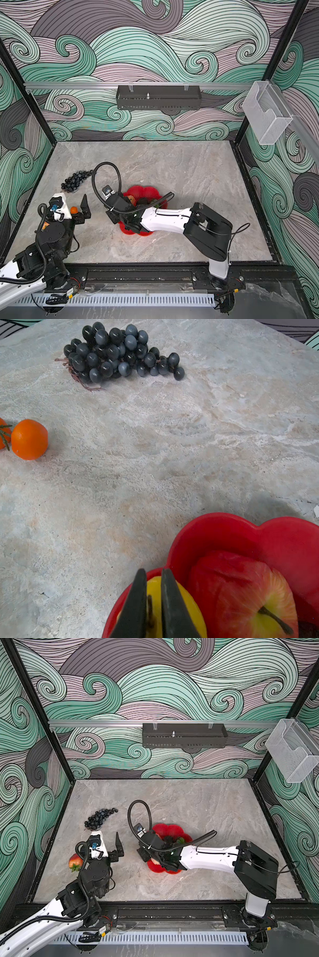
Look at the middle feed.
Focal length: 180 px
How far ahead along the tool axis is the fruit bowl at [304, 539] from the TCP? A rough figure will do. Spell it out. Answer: six centimetres
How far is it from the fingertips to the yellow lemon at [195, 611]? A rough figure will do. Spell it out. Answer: three centimetres
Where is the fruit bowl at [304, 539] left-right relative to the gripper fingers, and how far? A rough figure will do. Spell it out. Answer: right: fourteen centimetres
